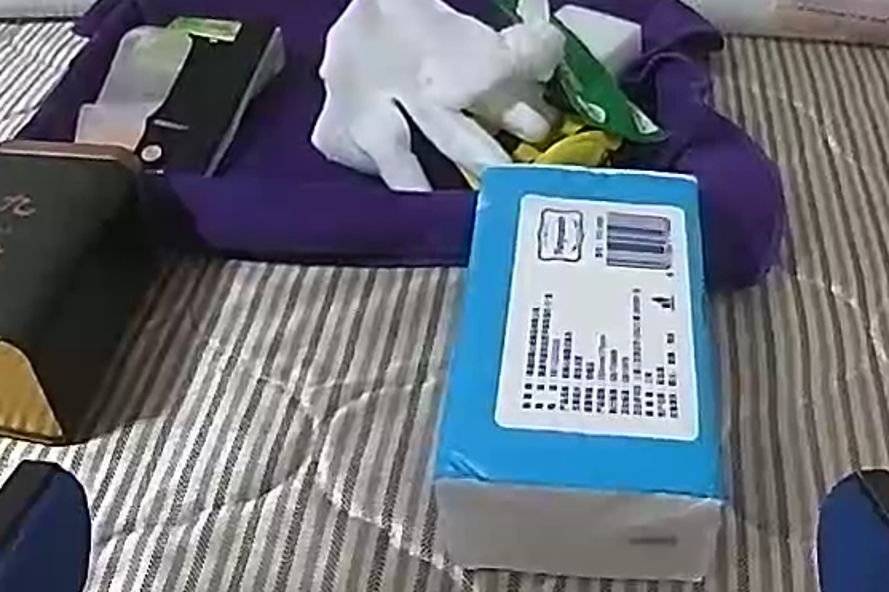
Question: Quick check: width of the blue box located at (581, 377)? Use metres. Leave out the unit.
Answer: 0.088

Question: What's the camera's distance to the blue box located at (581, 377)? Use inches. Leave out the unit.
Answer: 12.3

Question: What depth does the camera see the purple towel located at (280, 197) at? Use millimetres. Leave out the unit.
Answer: 426

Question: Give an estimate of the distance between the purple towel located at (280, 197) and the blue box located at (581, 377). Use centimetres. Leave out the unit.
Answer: 17.3

